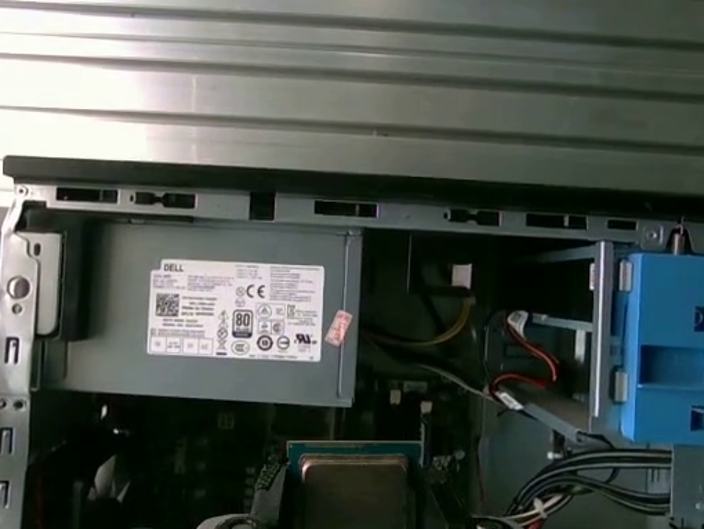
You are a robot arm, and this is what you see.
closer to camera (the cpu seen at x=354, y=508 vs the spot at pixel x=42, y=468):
cpu seen at x=354, y=508
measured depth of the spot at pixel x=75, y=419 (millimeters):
284
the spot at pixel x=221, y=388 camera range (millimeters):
240
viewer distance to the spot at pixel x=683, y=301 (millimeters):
241
